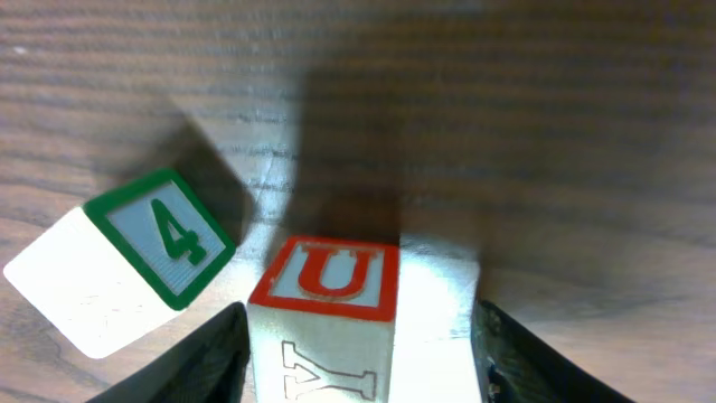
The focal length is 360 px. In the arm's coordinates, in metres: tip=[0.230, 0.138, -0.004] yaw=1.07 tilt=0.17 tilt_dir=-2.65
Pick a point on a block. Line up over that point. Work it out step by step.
Block: at (324, 297)
Spot straight below the gripper: (353, 333)
Offset right in the image ≈ -0.004 m
Offset up in the image ≈ 0.020 m
Image right, in the arm's axes = (cos(yaw), sin(yaw)) = (cos(1.07), sin(1.07)) = (0.480, 0.877)
Image up, in the arm's axes = (-sin(yaw), cos(yaw)) = (-0.877, 0.480)
Move = offset right × image right + offset up × image up = -0.004 × (0.480, 0.877) + 0.020 × (-0.877, 0.480) = (-0.019, 0.006) m
Target = tip + move = (0.230, 0.138) + (-0.019, 0.006) = (0.211, 0.144) m
Length of the move = √((-0.019)² + 0.006²) = 0.01992 m
Lined up before the move (within 0.02 m)? 0.01992 < 0.02, so yes
